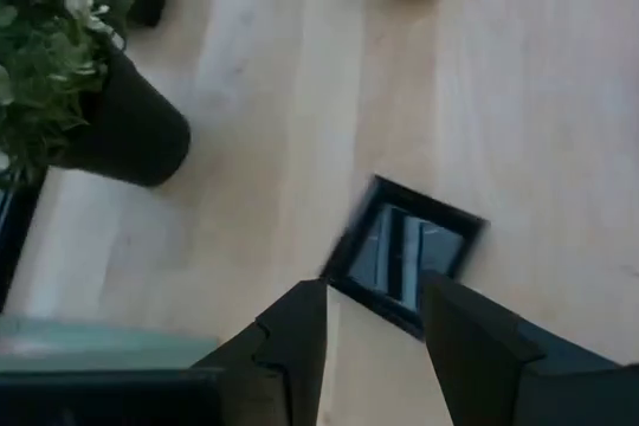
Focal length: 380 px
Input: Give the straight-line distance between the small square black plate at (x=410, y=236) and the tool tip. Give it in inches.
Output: 3.6 inches
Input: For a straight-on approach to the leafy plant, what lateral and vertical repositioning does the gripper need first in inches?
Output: 5.3 inches left, 2.7 inches up
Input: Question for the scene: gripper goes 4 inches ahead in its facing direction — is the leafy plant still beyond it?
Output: no
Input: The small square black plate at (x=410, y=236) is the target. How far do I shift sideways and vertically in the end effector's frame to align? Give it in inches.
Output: 1.1 inches right, 0.8 inches down
